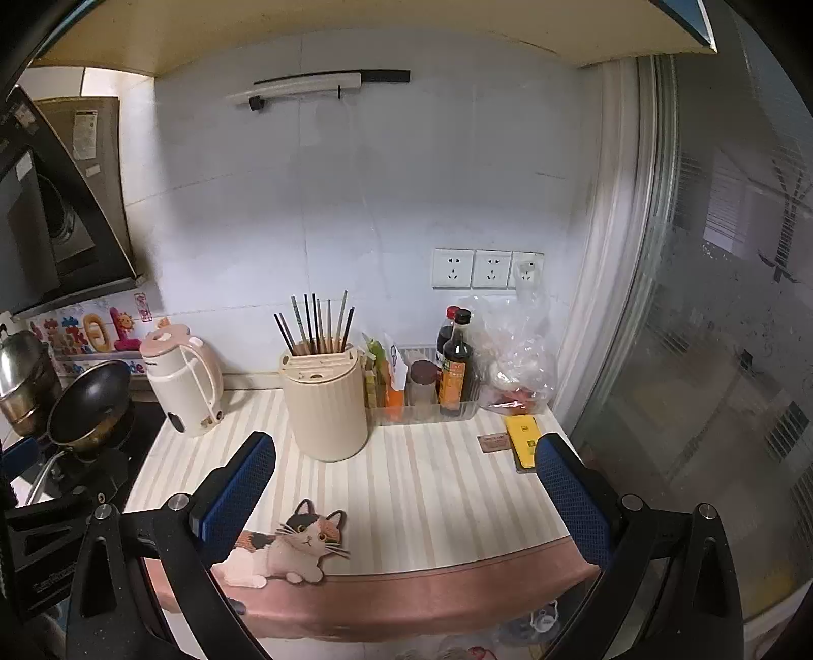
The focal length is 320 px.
To reach the pink-lidded kettle from the image centre, should the gripper move away from or towards the image's left edge? Answer: Towards
In a horizontally flipped, selfie-style version of this photo, is the pink-lidded kettle on the right or left? Answer: Right
